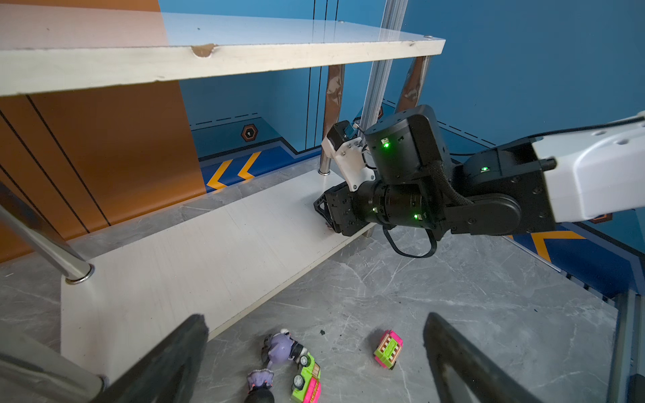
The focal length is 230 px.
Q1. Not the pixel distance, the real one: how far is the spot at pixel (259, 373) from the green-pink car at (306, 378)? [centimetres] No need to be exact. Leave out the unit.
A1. 6

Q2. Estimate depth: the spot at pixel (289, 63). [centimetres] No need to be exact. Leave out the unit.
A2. 17

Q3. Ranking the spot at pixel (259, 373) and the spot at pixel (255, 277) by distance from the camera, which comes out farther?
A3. spot at pixel (255, 277)

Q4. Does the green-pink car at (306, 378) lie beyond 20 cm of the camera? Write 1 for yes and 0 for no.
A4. 1

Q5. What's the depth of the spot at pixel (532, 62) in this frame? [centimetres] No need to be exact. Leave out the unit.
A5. 49

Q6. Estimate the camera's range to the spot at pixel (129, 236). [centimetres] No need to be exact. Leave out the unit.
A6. 45

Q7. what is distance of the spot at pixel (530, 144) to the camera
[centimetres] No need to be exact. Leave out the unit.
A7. 21

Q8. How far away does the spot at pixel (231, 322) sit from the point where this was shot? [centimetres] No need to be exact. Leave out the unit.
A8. 30

